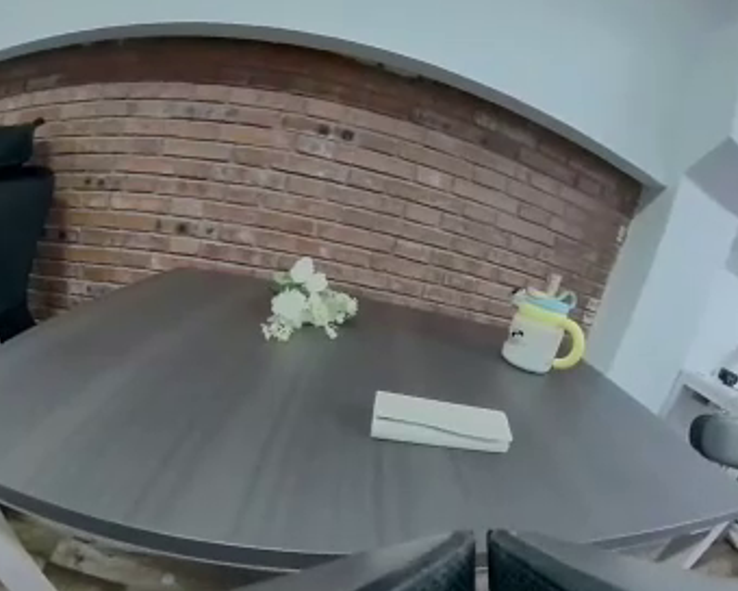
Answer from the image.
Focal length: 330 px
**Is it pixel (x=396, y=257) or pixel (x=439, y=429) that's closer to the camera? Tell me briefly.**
Pixel (x=439, y=429), by the look of it.

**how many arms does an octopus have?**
an octopus has eight arms.

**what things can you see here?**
there's a dark table with white flowers, a white case and a mug with a yellow handle on it, plus a brick wall behind and some dark chairs at the sides.

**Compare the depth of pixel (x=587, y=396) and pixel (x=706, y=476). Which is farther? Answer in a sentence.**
My answer is pixel (x=587, y=396).

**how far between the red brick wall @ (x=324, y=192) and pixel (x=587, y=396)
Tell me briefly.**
About 0.902 m, straight-line.

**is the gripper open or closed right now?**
pretty much closed

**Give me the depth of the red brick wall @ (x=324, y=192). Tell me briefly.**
Looks like 1.026 m.

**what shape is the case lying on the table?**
it's a long, thin rectangle.

